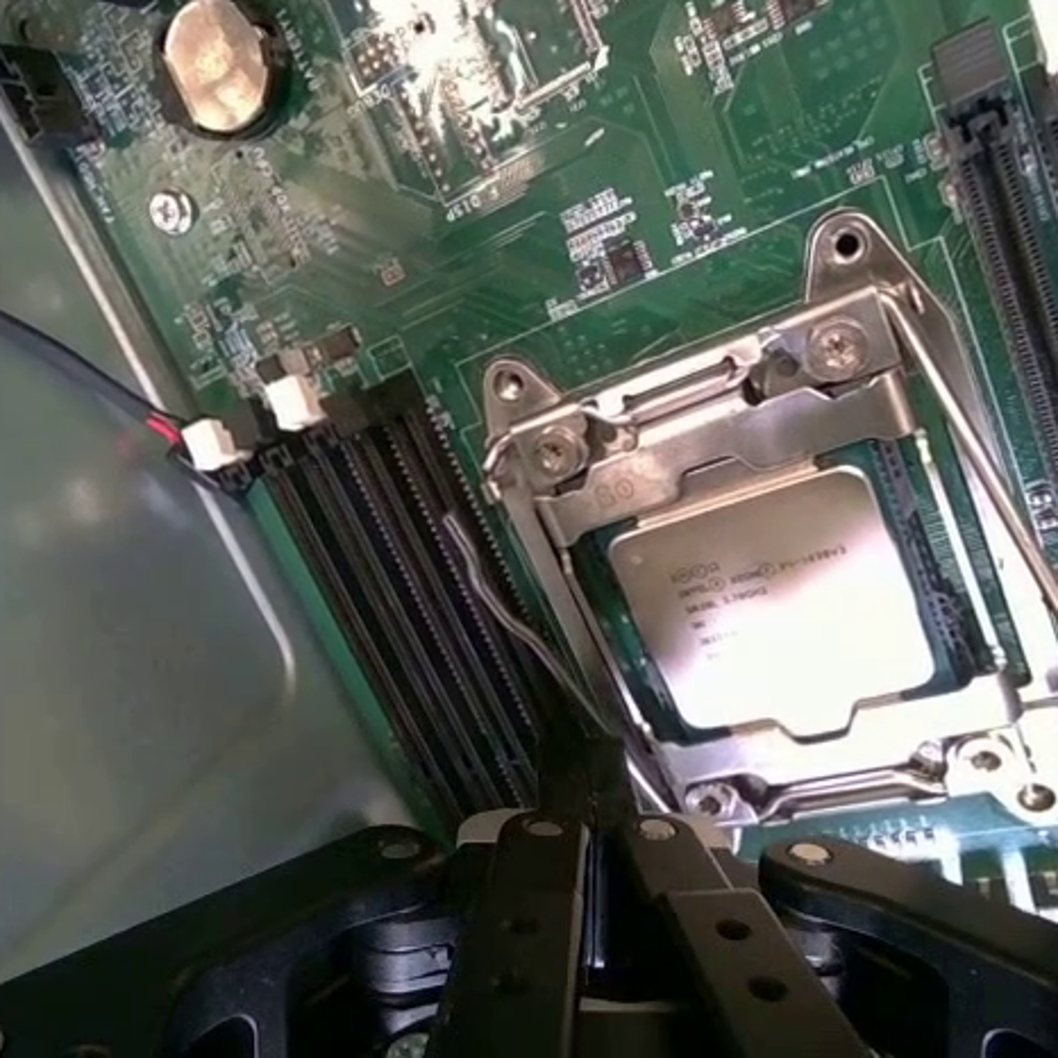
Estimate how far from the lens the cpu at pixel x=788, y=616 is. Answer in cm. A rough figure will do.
About 14 centimetres from the camera.
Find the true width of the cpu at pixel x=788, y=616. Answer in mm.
43 millimetres or so.
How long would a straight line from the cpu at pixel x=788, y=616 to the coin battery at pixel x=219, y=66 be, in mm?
It's about 129 millimetres.
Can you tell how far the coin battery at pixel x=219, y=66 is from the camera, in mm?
Close to 146 millimetres.
